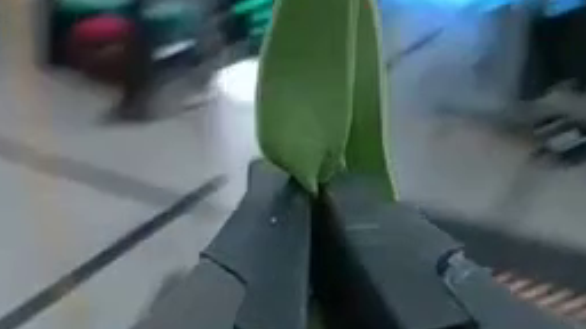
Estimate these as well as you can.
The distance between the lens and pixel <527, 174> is 352 centimeters.
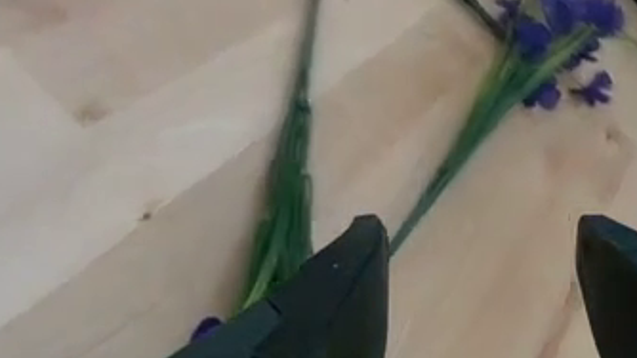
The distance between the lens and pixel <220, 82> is 31 centimeters.
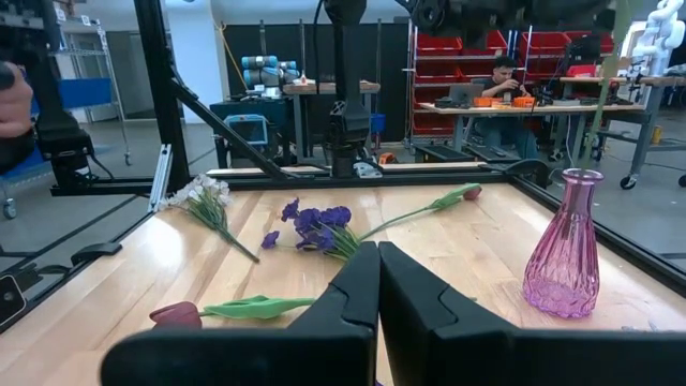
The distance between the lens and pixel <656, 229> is 236 centimeters.
